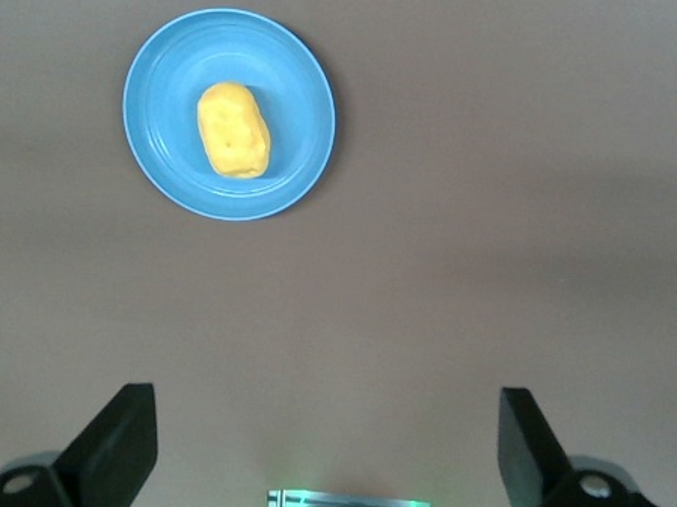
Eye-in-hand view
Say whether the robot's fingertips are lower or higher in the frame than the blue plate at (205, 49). lower
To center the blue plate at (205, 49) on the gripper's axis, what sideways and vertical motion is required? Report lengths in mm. left: 140 mm and up: 144 mm
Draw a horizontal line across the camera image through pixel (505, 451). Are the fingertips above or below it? above
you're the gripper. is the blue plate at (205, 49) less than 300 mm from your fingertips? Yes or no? no
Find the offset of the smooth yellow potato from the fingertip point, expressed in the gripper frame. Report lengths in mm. left: 108 mm, up: 73 mm and forward: 364 mm
